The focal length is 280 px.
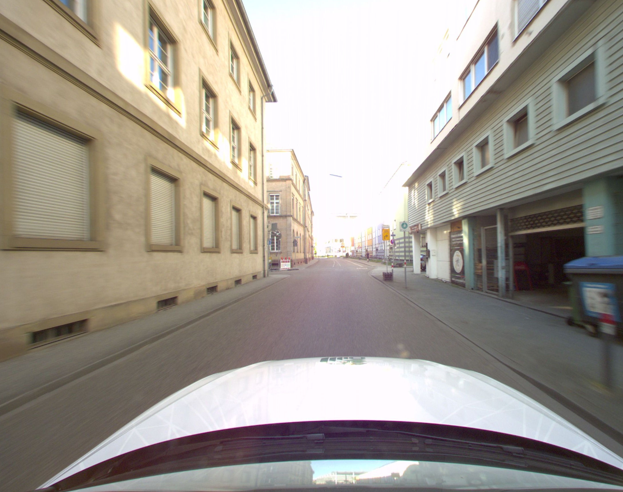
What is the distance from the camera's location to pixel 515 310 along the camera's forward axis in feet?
23.4

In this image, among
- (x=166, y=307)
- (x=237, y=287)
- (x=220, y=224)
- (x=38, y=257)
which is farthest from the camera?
(x=237, y=287)

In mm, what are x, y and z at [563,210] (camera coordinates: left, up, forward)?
(-6493, 893, 6510)

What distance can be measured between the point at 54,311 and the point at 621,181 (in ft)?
35.9

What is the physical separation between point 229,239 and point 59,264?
772cm

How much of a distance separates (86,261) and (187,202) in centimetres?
403

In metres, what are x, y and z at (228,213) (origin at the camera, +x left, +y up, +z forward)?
(3.65, 1.42, 12.93)

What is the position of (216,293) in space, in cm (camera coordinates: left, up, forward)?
(376, -191, 1166)

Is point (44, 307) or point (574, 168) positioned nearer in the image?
point (44, 307)

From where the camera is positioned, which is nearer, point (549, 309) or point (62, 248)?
point (62, 248)

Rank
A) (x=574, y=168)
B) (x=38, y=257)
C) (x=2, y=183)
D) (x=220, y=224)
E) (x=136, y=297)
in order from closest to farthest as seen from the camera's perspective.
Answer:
(x=2, y=183), (x=38, y=257), (x=574, y=168), (x=136, y=297), (x=220, y=224)

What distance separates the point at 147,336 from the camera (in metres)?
6.24

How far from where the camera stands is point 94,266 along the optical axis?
595 centimetres

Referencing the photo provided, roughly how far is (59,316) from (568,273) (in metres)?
9.21

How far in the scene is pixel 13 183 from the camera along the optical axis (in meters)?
4.65

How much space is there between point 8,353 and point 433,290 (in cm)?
1173

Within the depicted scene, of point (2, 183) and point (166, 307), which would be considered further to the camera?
point (166, 307)

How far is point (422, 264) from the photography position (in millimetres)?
21519

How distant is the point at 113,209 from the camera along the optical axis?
21.2 ft

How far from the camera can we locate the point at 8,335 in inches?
178

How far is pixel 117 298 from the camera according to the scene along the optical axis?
255 inches

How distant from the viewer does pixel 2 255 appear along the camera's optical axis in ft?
14.8

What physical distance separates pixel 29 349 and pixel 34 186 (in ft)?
8.55
